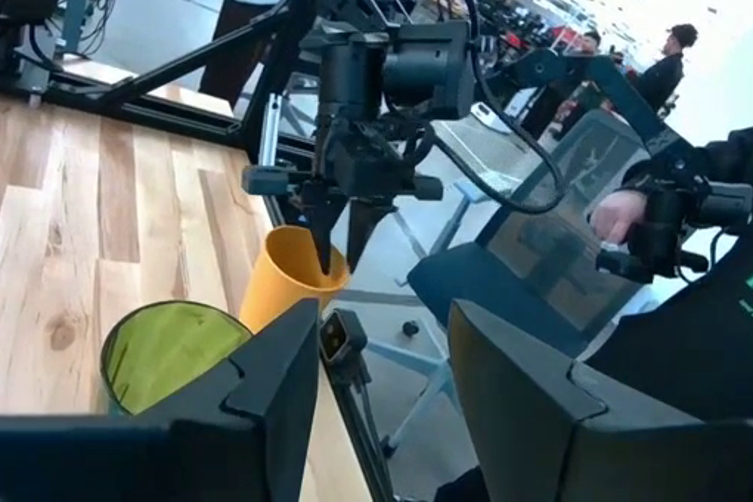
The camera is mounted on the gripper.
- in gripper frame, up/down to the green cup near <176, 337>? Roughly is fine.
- Around 96 millimeters down, I think.
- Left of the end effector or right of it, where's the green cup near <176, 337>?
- Left, I think.
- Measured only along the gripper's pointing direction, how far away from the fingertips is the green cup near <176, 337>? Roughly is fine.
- 151 millimeters or so.
